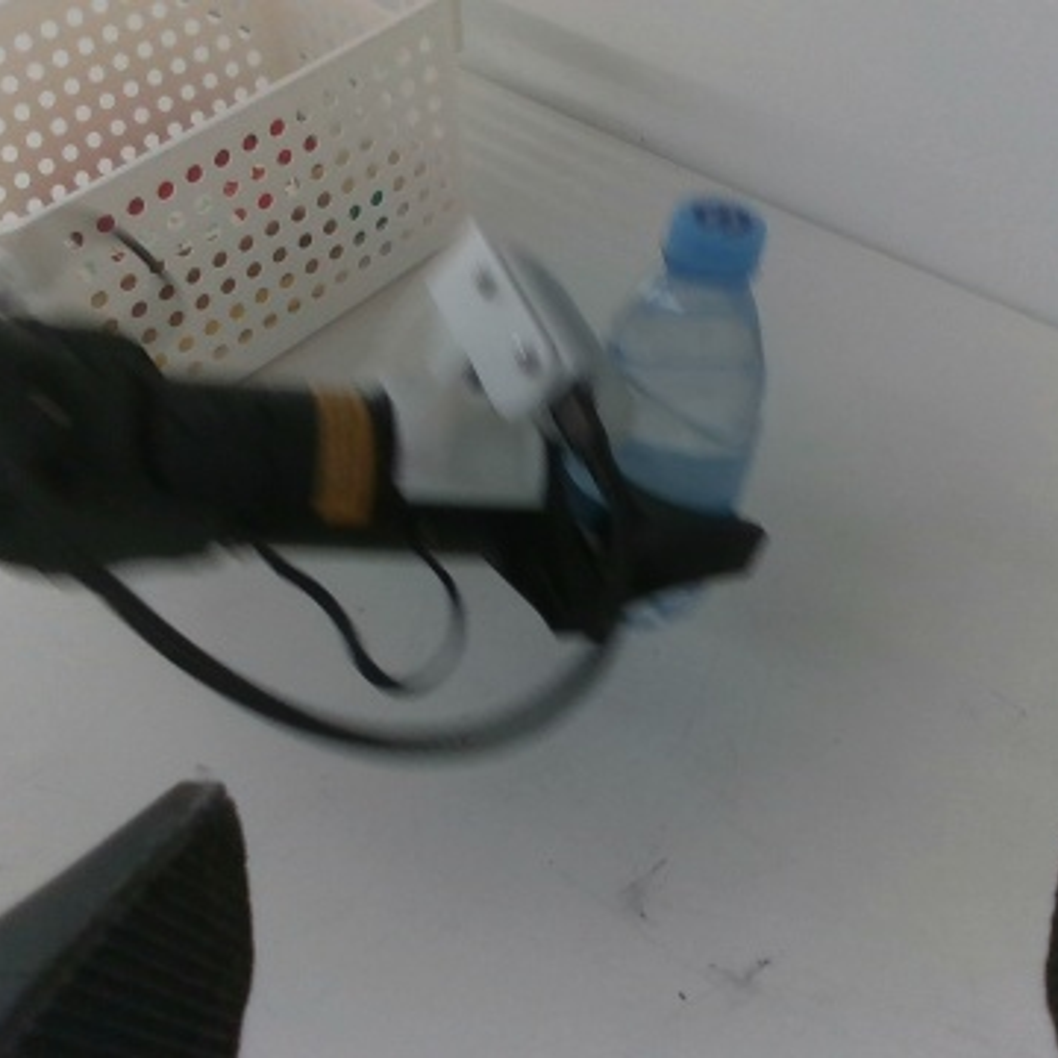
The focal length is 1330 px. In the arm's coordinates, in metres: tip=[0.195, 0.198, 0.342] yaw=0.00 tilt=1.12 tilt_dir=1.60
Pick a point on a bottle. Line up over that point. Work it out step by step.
Bottle: at (686, 333)
Spot straight below the gripper: below the picture
Gap right in the picture ≈ 0.016 m
Gap up in the picture ≈ 0.277 m
Picture right, in the arm's axes = (cos(yaw), sin(yaw)) = (cos(0.00), sin(0.00)) = (1.000, 0.000)
Picture up, in the arm's axes = (-sin(yaw), cos(yaw)) = (0.000, 1.000)
Move = gap right × picture right + gap up × picture up = 0.016 × (1.000, 0.000) + 0.277 × (0.000, 1.000) = (0.016, 0.277) m
New position = tip + move = (0.195, 0.198) + (0.016, 0.277) = (0.211, 0.475) m
Distance to move = √(0.016² + 0.277²) = 0.277 m
Already lined up (within 0.02 m)? 0.277 ≥ 0.02, so no
